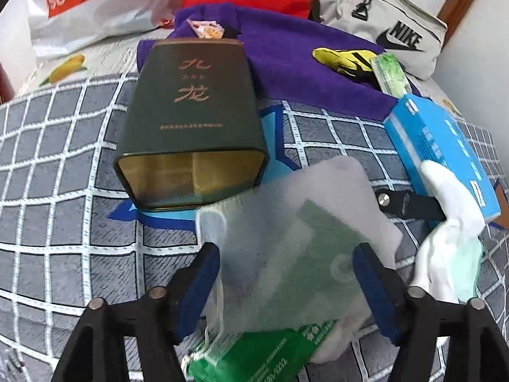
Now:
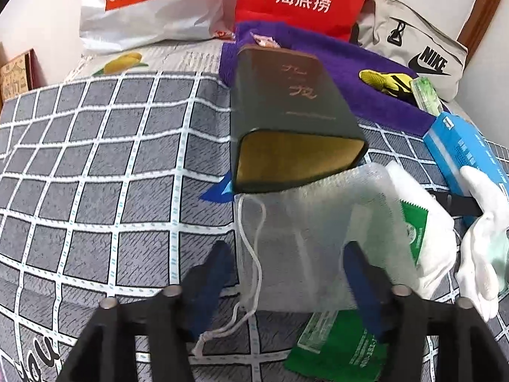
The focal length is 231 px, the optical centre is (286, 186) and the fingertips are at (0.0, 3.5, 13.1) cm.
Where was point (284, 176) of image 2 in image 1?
[182, 193]
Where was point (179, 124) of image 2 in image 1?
[95, 137]
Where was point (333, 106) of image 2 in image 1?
[228, 107]
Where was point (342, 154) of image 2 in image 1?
[240, 167]
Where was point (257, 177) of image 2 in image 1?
[152, 197]
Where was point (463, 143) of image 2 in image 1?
[428, 131]
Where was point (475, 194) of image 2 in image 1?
[437, 195]
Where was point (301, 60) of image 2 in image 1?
[216, 50]
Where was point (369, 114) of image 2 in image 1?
[312, 100]
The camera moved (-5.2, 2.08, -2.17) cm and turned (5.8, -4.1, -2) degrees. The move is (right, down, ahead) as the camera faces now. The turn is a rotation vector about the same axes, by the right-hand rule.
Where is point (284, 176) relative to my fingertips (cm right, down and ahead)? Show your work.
Same point in image 1: (182, 193)
Lens distortion: too large to triangulate
Estimated depth ≈ 14.9 cm
Right of the camera = (x - centre x) × depth / focal length = (284 - 286) × 14.9 / 231 = -0.1 cm
Down from the camera = (y - centre y) × depth / focal length = (176 - 186) × 14.9 / 231 = -0.6 cm
Offset = (right, down, depth) - fingertips = (-0.1, -0.6, 14.9) - (0.0, 3.5, 13.1) = (-0.1, -4.1, 1.8) cm
Between the fingers? no
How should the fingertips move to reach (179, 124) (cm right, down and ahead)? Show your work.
Same point in image 1: (95, 137)
Lens distortion: too large to triangulate
Estimated depth ≈ 16.8 cm
Right of the camera ≈ -8.7 cm
Down from the camera ≈ -5.1 cm
Offset = (right, down, depth) - fingertips = (-8.7, -5.1, 16.8) - (0.0, 3.5, 13.1) = (-8.7, -8.6, 3.7) cm
Between the fingers? no
